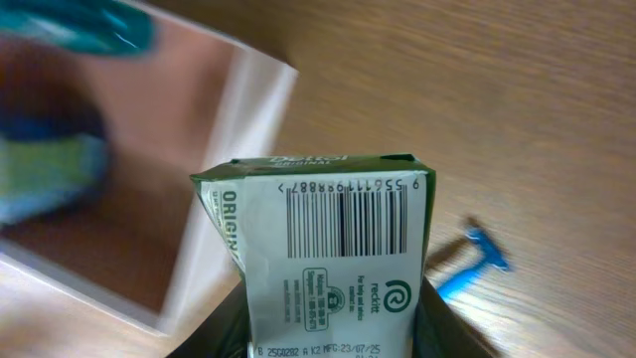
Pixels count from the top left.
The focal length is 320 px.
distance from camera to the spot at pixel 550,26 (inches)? 8.4 in
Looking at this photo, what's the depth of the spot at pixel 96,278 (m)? 0.236 m
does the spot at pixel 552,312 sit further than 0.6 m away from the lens no
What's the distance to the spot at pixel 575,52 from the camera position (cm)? 21.3 cm
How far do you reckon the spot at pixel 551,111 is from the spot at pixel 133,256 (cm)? 34.8 cm
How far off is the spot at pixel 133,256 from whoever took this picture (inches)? 11.1 in
